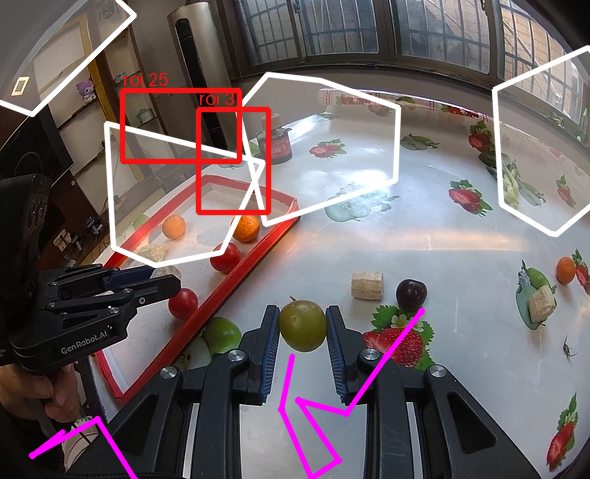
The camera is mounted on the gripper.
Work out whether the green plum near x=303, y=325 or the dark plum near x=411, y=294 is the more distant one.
The dark plum
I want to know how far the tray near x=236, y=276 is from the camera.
21.3 cm
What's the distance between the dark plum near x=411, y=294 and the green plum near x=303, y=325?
10.9 cm
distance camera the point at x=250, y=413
14.6 cm
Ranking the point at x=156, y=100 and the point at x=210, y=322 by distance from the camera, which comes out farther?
The point at x=156, y=100
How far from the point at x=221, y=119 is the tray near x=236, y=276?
188.9 cm
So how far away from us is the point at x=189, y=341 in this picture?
19.5 cm
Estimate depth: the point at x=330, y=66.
106.4 cm
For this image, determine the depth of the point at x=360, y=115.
49.3 cm
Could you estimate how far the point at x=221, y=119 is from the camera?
158.2 cm
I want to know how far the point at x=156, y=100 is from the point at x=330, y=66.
149.0 cm
